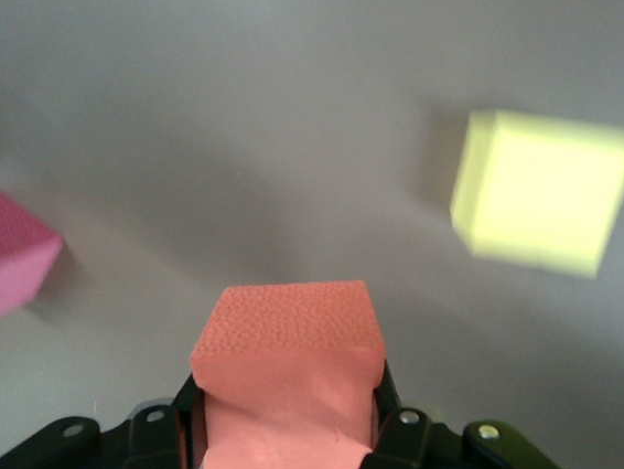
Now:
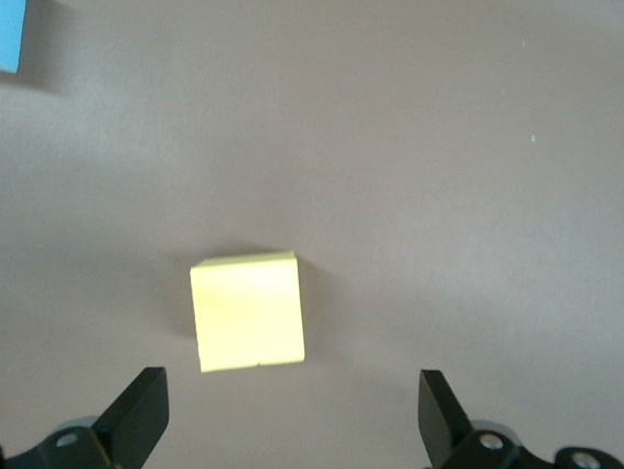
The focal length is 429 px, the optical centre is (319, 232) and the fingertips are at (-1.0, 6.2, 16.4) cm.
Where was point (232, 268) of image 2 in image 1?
[550, 137]
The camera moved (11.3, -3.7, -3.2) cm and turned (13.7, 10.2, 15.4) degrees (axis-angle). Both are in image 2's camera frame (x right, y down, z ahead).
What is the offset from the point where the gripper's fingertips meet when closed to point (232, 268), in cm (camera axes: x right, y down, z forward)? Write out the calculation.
Match in image 1: (550, 137)
Lens distortion: small
Without the rotation = (550, 137) rotated by (-13.7, -10.2, -15.4) degrees = (437, 201)
Disparity in x = 437 − 232 = 205 px
Pixels from centre = 437 − 319 = 118 px
Depth = (focal length × move right − pixels from centre × move ahead) / disparity = (429 × 11.3 − 118 × (-3.2)) / 205 = (4847.7 − (-377.6)) / 205 = 5225.3 / 205 = 25.5 cm
Right of the camera = (x − centre x) × depth / focal length = (232 − 319) × 25.5 / 429 = -5.2 cm
Down from the camera = (y − centre y) × depth / focal length = (268 − 232) × 25.5 / 429 = 2.1 cm
Offset = (right, down, depth) − fingertips = (-5.2, 2.1, 25.5) − (-1.0, 6.2, 16.4) = (-4.2, -4.1, 9.1) cm
If I closed now, would that point be between the fingertips? no
